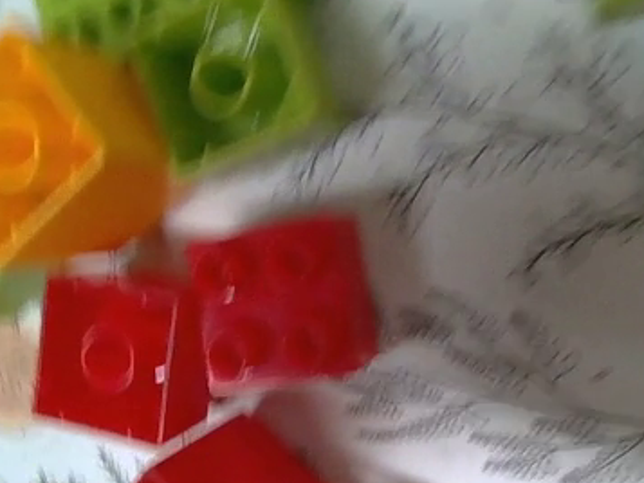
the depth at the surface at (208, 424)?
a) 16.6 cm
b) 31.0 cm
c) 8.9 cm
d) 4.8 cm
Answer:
a
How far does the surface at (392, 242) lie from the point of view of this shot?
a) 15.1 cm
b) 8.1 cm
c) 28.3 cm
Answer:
a
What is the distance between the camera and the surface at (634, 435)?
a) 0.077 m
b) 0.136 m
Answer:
b
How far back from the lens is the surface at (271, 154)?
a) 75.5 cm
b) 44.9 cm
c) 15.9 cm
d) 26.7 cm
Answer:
c
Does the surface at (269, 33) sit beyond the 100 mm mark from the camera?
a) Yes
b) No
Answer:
a
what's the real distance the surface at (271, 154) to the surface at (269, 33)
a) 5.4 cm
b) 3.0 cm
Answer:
b
